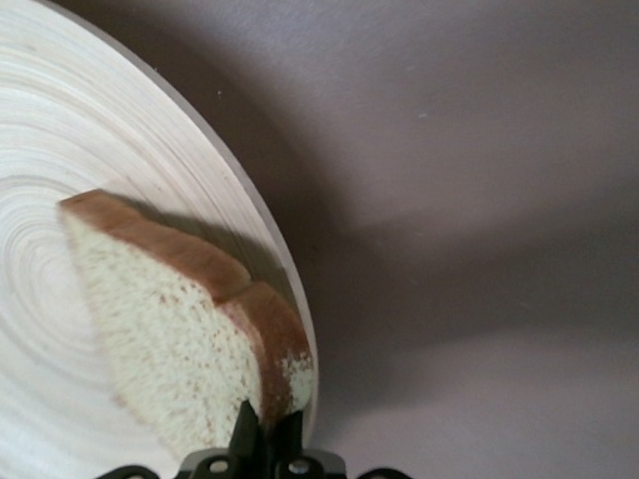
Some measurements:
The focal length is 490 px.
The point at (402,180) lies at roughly 19 cm from the camera.
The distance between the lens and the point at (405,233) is 20 cm.
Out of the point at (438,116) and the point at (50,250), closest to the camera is the point at (438,116).
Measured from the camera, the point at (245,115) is 20 cm away.
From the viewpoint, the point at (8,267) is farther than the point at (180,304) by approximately 9 cm.
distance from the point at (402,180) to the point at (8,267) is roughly 22 cm
